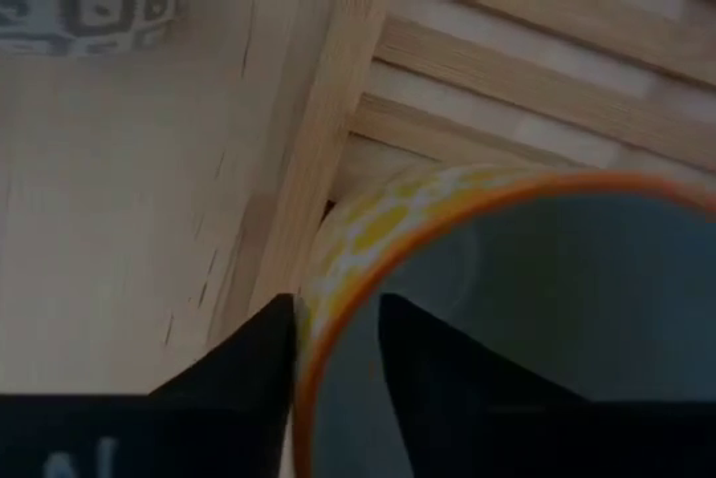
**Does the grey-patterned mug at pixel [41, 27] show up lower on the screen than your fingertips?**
no

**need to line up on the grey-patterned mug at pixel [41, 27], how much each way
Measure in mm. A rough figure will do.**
78 millimetres left, then 70 millimetres up

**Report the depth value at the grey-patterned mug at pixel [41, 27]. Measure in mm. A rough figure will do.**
approx. 110 millimetres

